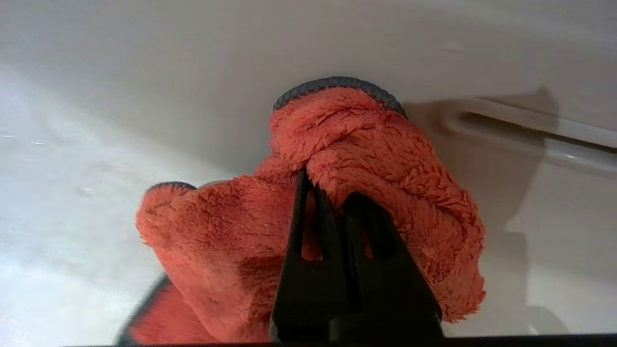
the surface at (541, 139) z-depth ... 137 mm.
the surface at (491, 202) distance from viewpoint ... 179 mm.
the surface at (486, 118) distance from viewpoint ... 139 mm.
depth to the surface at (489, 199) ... 177 mm.
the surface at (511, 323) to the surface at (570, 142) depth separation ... 67 mm.
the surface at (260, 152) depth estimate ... 199 mm.
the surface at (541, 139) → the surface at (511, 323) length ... 133 mm.
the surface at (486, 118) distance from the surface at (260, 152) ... 127 mm.
